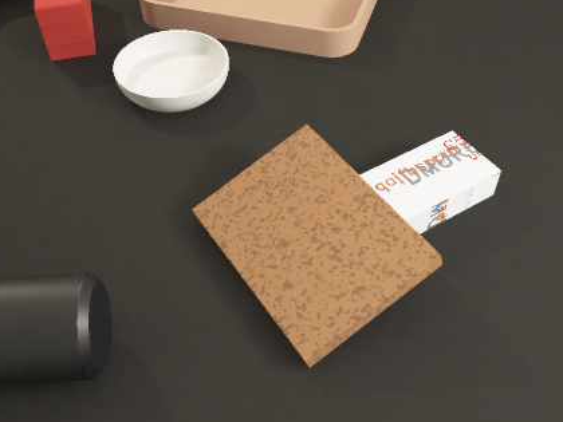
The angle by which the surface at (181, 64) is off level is 0 degrees.
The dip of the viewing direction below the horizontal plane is 47 degrees.
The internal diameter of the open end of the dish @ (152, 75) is 8 cm.
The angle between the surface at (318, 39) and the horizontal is 90 degrees.
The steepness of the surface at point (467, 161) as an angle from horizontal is 0 degrees.
